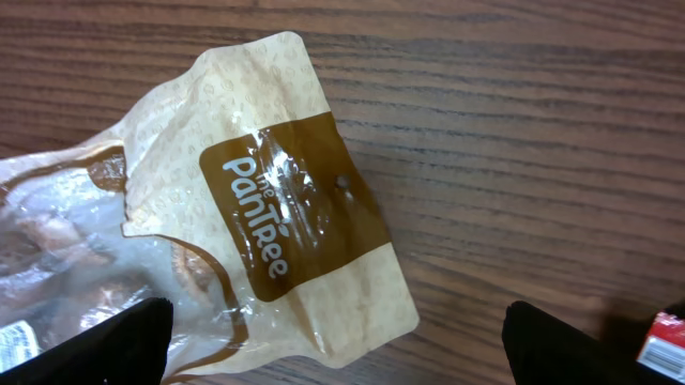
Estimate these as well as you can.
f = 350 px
the crinkled plastic bag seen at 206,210 less than 10 cm from the end effector fingertips Yes.
Estimate the sideways and vertical offset of the white barcode sticker seen at 17,336 from the gripper's line of sight. Left 14.2 cm / down 5.1 cm.
How far ahead along the tool axis is the white barcode sticker seen at 17,336 from the TCP? 3.9 cm.
